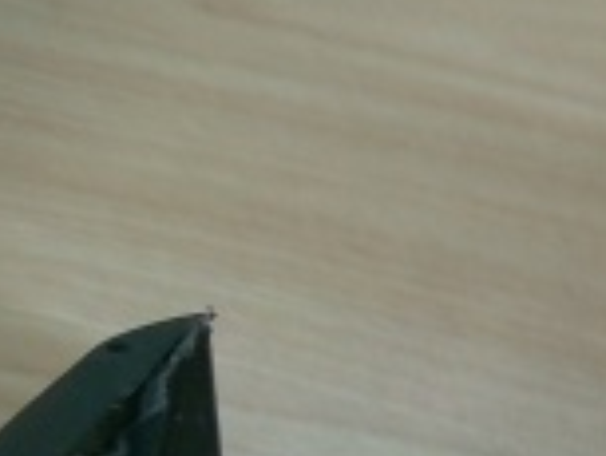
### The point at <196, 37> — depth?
218 millimetres

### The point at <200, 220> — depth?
183 millimetres

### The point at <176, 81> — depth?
210 millimetres

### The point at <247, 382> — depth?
157 millimetres

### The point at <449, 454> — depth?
139 millimetres

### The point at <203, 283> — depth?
173 millimetres

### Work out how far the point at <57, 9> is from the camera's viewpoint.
236 millimetres

